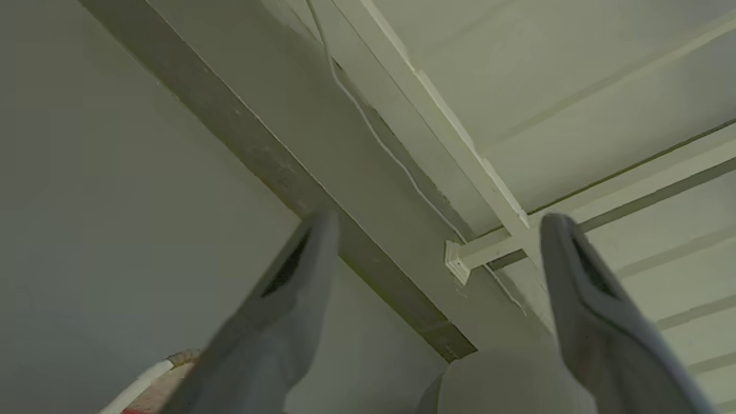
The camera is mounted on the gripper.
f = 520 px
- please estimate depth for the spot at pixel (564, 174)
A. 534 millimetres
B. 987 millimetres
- B. 987 millimetres
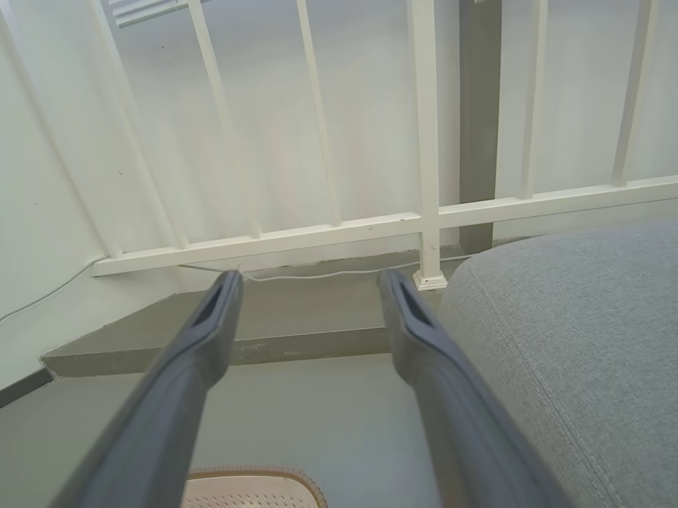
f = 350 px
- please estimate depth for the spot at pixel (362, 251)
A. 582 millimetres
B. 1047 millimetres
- B. 1047 millimetres
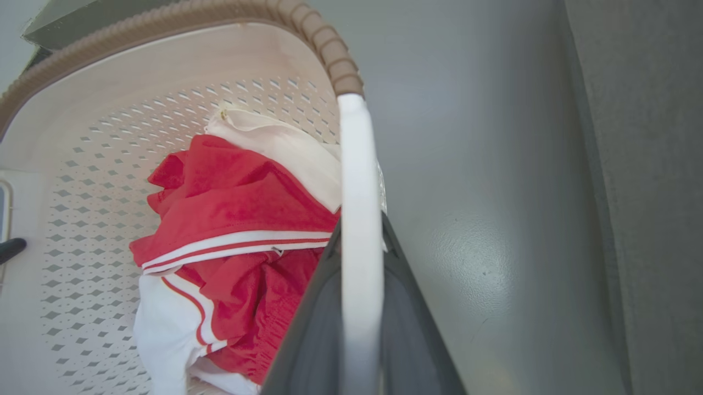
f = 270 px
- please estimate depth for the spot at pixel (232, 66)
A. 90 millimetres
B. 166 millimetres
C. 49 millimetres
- B. 166 millimetres
